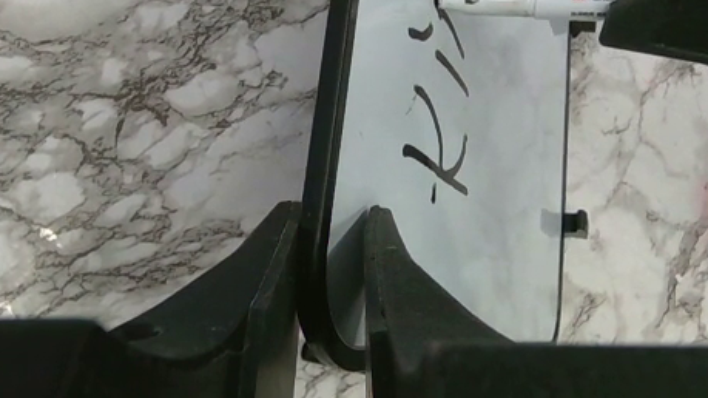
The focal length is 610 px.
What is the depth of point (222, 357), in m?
0.063
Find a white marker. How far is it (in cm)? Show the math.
Position in the image: (583, 3)
Edges: (437, 6), (613, 2)
Size in pixels = √((613 − 437)² + (6 − 2)²) = 176 px
Actual size ≈ 5.1 cm
Distance = focal length × actual size / size in pixels = 610 × 5.1 / 176 = 17.7 cm
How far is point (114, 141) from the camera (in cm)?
31.0
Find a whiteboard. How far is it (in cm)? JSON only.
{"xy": [452, 130], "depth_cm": 19.9}
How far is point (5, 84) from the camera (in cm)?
29.4
